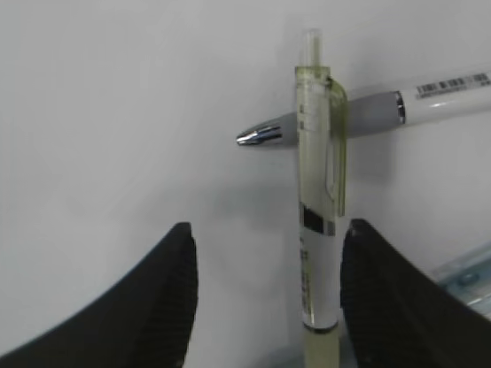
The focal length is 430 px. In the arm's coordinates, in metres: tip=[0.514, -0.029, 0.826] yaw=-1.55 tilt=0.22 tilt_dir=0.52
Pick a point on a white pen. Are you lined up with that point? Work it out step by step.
White pen: at (429, 96)
Where the gripper would land: (275, 188)
Gap right in the image ≈ 0.050 m
Gap up in the image ≈ 0.035 m
Image right, in the arm's axes = (cos(yaw), sin(yaw)) = (cos(-1.55), sin(-1.55)) = (0.021, -1.000)
Image up, in the arm's axes = (-sin(yaw), cos(yaw)) = (1.000, 0.021)
Move = gap right * image right + gap up * image up = 0.050 * (0.021, -1.000) + 0.035 * (1.000, 0.021) = (0.036, -0.049) m
Target = tip + move = (0.514, -0.029) + (0.036, -0.049) = (0.550, -0.078) m
Length of the move = sqrt(0.036^2 + (-0.049)^2) = 0.061 m
Lined up (within 0.02 m)? 0.061 >= 0.02, so no
